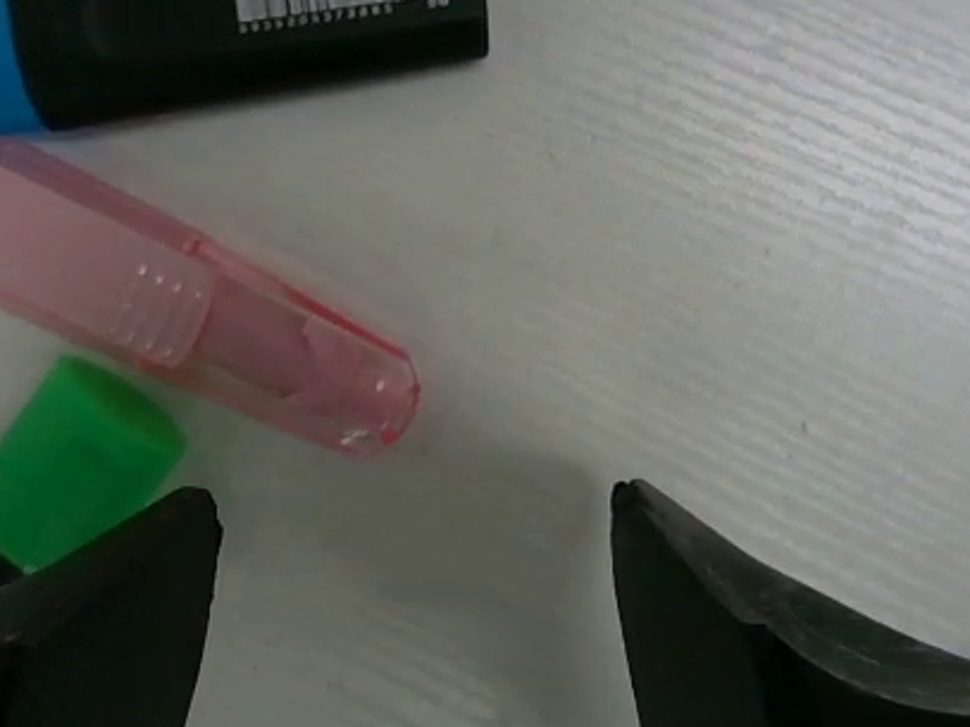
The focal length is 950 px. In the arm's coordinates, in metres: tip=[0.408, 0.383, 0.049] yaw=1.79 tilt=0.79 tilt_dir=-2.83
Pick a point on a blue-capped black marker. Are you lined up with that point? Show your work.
Blue-capped black marker: at (156, 17)
Where the gripper would land if lowered straight down: (424, 484)
Error right in the image ≈ -0.037 m
Error up in the image ≈ 0.075 m
Image right, in the arm's axes = (cos(yaw), sin(yaw)) = (cos(1.79), sin(1.79)) = (-0.217, 0.976)
Image up, in the arm's axes = (-sin(yaw), cos(yaw)) = (-0.976, -0.217)
Move = error right × image right + error up × image up = -0.037 × (-0.217, 0.976) + 0.075 × (-0.976, -0.217) = (-0.065, -0.052) m
Target = tip + move = (0.408, 0.383) + (-0.065, -0.052) = (0.343, 0.331) m
Length of the move = √((-0.065)² + (-0.052)²) = 0.083 m
Lined up (within 0.02 m)? 0.083 ≥ 0.02, so no
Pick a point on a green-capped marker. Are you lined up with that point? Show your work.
Green-capped marker: at (60, 482)
Where the gripper would land if lowered straight down: (424, 484)
Error right in the image ≈ -0.058 m
Error up in the image ≈ 0.003 m
Image right, in the arm's axes = (cos(yaw), sin(yaw)) = (cos(1.79), sin(1.79)) = (-0.217, 0.976)
Image up, in the arm's axes = (-sin(yaw), cos(yaw)) = (-0.976, -0.217)
Move = error right × image right + error up × image up = -0.058 × (-0.217, 0.976) + 0.003 × (-0.976, -0.217) = (0.010, -0.057) m
Target = tip + move = (0.408, 0.383) + (0.010, -0.057) = (0.418, 0.326) m
Length of the move = √(0.010² + (-0.057)²) = 0.058 m
Lined up (within 0.02 m)? 0.058 ≥ 0.02, so no
